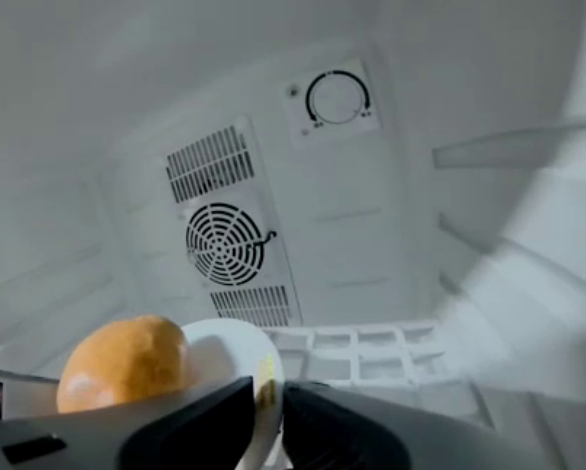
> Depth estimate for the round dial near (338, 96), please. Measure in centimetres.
15.2 cm
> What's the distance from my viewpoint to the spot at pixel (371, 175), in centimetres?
16.2 cm
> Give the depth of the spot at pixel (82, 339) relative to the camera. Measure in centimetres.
16.1 cm
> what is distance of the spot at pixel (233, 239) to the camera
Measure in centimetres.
18.3 cm
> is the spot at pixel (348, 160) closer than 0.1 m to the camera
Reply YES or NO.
NO
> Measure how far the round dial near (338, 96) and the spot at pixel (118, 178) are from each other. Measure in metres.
0.237 m
